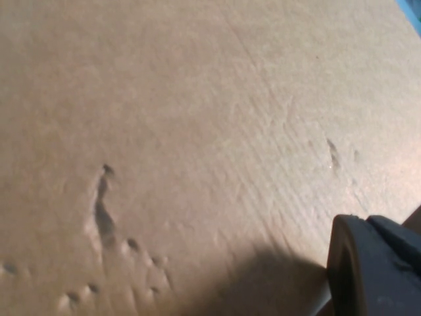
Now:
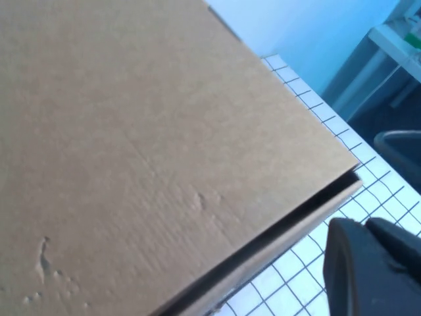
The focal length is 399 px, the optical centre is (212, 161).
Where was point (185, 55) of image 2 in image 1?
out of view
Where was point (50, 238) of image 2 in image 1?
[115, 170]
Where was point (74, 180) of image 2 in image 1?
[155, 70]
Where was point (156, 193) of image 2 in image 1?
[275, 126]
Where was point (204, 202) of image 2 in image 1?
[336, 154]
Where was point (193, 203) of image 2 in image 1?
[322, 153]
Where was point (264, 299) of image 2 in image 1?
hidden
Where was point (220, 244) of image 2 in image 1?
hidden
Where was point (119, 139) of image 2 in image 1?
[220, 21]
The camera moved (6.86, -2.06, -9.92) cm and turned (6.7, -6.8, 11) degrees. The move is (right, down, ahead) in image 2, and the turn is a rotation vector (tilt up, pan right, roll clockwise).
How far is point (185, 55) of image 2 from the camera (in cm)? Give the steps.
Match in image 1: out of view, so can't triangulate
Depth by eye ≈ 31.5 cm
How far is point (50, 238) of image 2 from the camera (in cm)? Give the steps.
Match in image 1: (115, 170)
Lens distortion: small
Corrected for the turn = (115, 170) rotated by (-6.7, 6.8, -11) degrees = (171, 230)
Shift in x = 171 − 50 = 121 px
Pixels from centre = 171 − 212 = -41 px
Depth = (focal length × move right − pixels from centre × move ahead) / shift = (399 × 6.86 − (-41) × (-9.92)) / 121 = (2737.14 − 406.72) / 121 = 2330.42 / 121 = 19.3 cm
